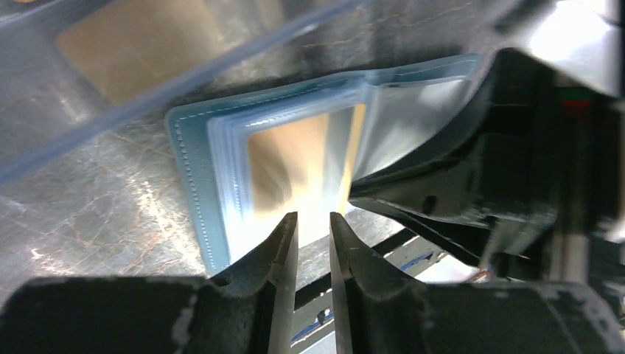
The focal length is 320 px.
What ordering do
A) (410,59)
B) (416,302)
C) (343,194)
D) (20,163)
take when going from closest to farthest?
(416,302) → (20,163) → (410,59) → (343,194)

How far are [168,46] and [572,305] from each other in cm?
10.9

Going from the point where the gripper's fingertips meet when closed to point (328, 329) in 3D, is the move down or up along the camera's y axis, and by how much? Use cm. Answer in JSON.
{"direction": "down", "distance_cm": 15.4}

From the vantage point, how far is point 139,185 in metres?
0.122

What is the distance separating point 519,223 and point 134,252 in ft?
0.490

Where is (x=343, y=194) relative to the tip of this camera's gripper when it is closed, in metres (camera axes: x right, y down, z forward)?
(0.017, -0.009, 0.029)

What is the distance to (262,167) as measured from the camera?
139 mm

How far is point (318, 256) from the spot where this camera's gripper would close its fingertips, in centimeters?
9.9

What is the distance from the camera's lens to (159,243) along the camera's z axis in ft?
0.484

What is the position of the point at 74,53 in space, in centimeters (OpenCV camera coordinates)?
(-6.6, -3.4, 8.6)

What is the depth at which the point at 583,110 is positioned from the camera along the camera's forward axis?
0.081m

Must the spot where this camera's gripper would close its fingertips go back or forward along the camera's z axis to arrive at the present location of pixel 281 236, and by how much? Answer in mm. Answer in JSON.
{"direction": "back", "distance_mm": 40}

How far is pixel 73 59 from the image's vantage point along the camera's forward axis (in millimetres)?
86

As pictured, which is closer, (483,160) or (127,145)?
(483,160)

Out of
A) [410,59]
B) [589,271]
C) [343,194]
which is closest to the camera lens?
[589,271]

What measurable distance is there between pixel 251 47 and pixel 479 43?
0.132 meters

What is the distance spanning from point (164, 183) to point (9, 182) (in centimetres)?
4.5

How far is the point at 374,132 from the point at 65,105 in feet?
0.424

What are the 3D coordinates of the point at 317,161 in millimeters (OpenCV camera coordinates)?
(0, -8, 152)

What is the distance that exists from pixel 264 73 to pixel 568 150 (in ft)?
0.319

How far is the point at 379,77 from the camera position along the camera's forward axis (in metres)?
0.150

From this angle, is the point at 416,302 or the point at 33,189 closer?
the point at 416,302

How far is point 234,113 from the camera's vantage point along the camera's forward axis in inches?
4.76

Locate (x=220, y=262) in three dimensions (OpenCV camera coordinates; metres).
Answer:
(-0.054, 0.047, 0.177)

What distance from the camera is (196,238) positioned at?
15.8 cm

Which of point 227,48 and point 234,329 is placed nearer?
point 234,329

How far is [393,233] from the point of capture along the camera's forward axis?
28.7 centimetres
